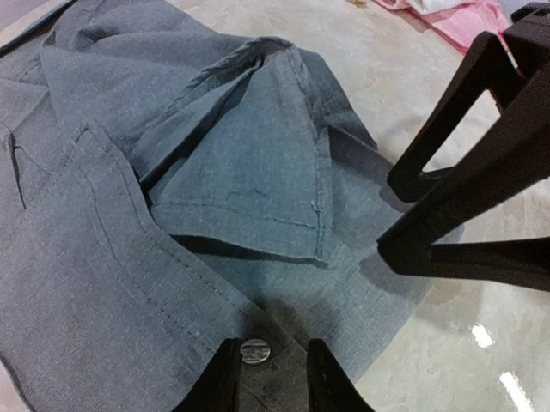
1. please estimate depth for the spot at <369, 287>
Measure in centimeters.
11.8 centimeters
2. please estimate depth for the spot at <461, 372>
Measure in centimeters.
13.6 centimeters
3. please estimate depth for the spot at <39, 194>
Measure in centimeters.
13.2 centimeters
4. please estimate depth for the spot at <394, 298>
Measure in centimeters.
12.0 centimeters
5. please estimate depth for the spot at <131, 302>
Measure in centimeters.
10.0 centimeters
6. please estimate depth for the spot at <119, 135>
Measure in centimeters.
14.1 centimeters
